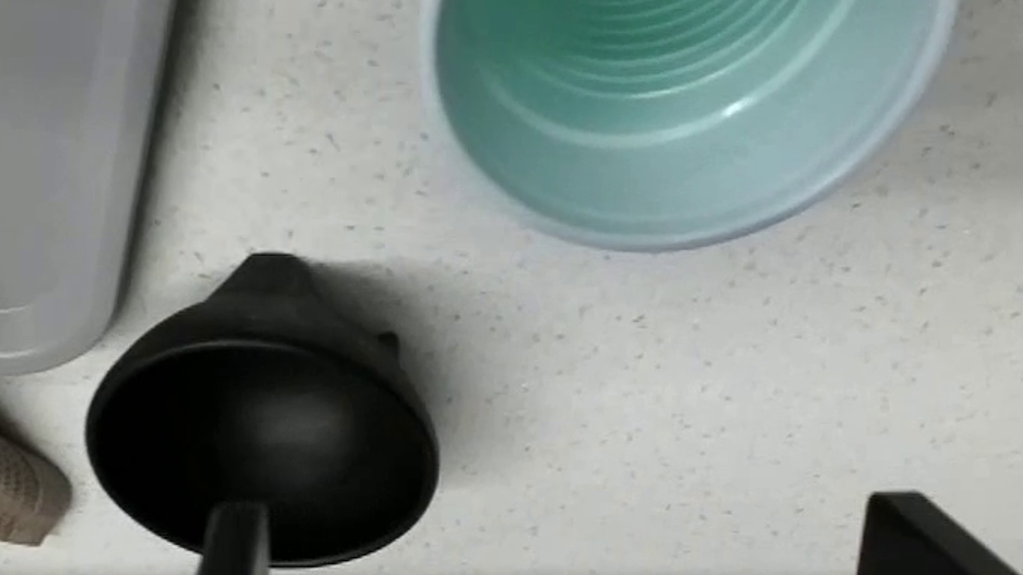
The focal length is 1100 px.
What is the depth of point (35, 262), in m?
0.394
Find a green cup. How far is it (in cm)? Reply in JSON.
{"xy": [685, 36], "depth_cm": 25.8}
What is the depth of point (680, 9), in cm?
26.4
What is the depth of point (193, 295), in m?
0.406
